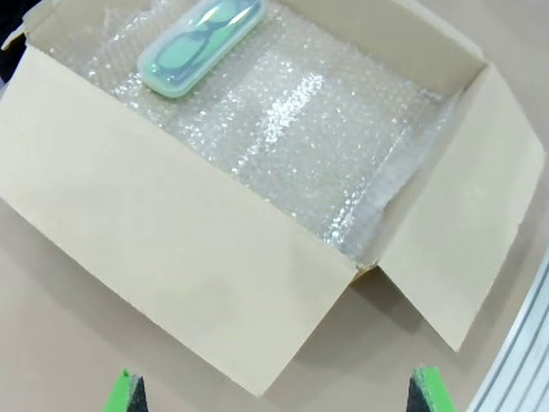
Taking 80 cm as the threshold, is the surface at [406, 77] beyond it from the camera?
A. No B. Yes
A
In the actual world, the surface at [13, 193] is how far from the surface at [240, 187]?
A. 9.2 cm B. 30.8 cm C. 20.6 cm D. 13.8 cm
C
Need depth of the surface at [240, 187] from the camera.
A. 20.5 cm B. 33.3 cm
B
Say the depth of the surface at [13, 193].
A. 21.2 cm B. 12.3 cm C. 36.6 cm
C
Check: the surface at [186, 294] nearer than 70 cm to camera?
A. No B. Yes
B
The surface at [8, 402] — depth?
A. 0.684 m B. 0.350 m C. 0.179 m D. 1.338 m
B
